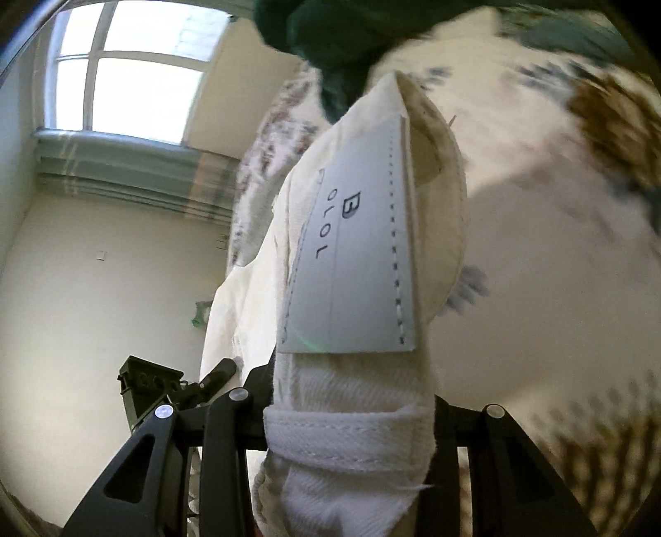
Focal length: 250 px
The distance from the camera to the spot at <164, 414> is 6.7 cm.
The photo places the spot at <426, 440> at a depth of 4.7 cm.
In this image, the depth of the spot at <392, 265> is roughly 5.9 cm.
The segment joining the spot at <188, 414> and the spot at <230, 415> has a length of 2.3 cm.
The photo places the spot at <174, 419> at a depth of 6.5 cm.
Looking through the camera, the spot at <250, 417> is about 6.9 cm away.
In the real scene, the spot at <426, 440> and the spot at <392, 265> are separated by 4.3 cm, point to point.
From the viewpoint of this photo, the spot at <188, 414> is 7.1 cm away.
